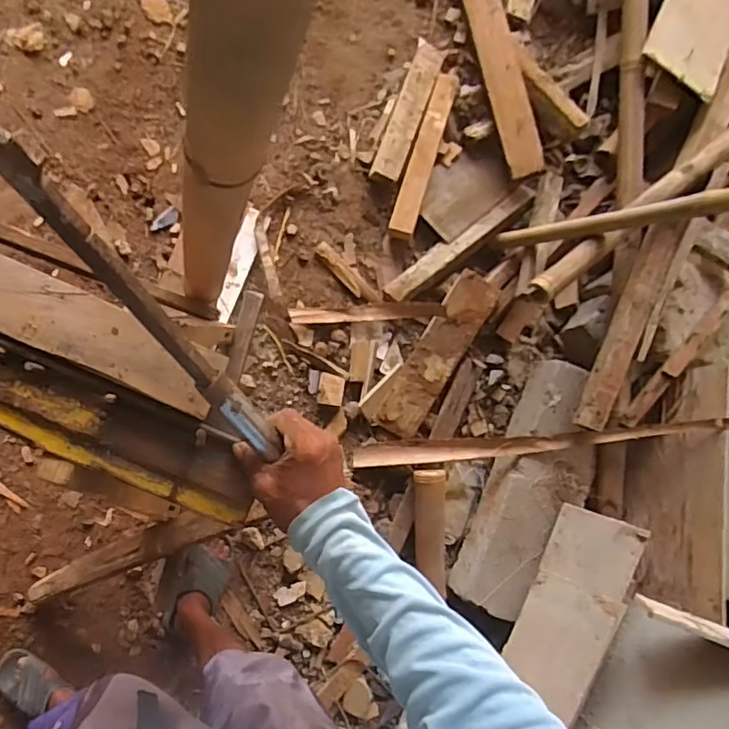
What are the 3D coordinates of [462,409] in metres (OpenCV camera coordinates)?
(0.216, 0.119, 1.380)

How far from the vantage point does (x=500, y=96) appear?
4.751 ft

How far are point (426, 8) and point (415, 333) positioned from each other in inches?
28.76

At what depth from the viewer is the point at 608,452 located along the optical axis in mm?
1368

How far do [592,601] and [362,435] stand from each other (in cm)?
58.8

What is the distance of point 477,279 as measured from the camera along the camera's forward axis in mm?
1376

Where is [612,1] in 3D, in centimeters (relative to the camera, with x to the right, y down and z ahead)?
(54.1, -80.6, 161.2)

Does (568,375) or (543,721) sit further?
(568,375)

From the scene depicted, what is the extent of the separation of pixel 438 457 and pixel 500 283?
0.428 metres

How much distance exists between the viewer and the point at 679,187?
132.2 centimetres

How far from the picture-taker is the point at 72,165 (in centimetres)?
124.6

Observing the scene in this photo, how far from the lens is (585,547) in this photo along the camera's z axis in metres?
1.253

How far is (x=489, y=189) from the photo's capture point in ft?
4.777

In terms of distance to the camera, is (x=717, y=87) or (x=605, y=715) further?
(x=717, y=87)

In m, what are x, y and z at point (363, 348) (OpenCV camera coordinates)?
(-0.013, -0.025, 1.362)

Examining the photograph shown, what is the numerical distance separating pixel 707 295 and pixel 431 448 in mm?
680

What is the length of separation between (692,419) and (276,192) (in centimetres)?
102.4

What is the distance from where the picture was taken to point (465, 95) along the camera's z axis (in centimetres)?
149.4

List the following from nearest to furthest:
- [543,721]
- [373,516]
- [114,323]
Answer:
[543,721] → [114,323] → [373,516]

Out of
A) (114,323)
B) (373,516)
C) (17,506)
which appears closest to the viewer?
(114,323)

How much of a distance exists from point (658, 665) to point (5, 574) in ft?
4.658

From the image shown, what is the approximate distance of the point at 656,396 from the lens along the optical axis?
1335 millimetres

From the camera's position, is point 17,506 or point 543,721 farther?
point 17,506
